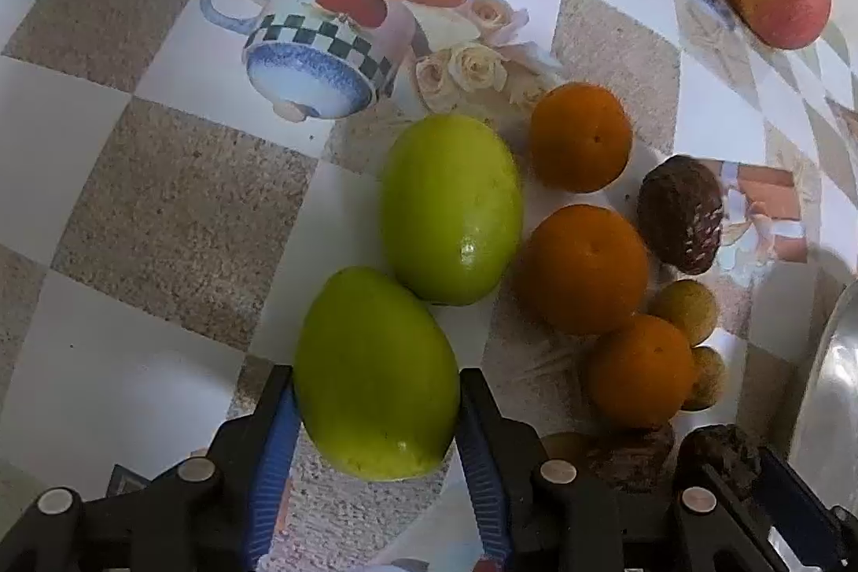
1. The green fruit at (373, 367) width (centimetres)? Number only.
3.7
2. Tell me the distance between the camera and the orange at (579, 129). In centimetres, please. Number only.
13.6
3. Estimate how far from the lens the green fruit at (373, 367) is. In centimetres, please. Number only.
10.0
